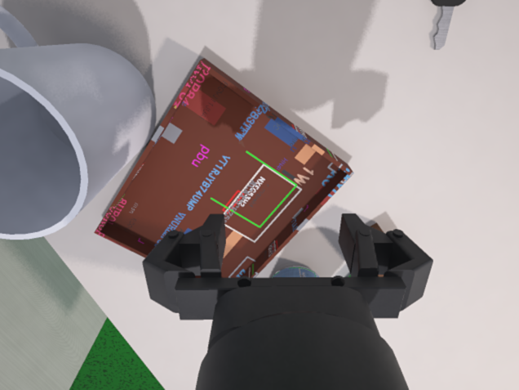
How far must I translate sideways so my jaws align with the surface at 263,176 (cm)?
1.0 centimetres left.

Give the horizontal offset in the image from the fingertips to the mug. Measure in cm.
Approximately 16.3 centimetres left.

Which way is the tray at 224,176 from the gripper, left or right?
The tray? left.

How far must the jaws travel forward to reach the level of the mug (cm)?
6.0 centimetres from the fingertips.

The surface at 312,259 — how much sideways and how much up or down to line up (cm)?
Approximately 3.6 centimetres right and 10.1 centimetres down.

